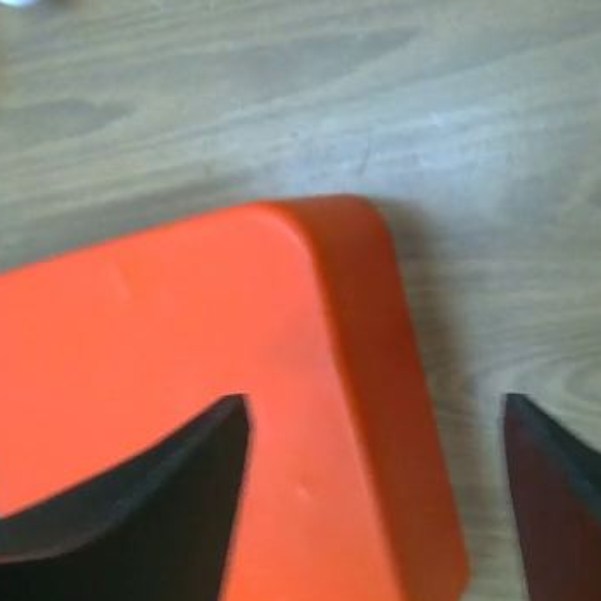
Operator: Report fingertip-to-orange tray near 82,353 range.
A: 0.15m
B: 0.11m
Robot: A
